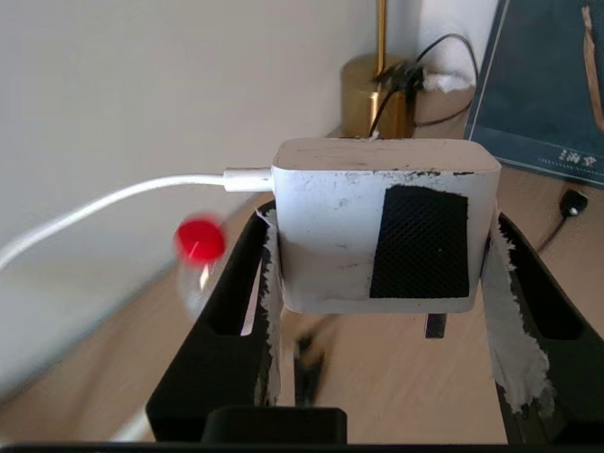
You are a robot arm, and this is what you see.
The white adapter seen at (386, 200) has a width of 0.058 m.
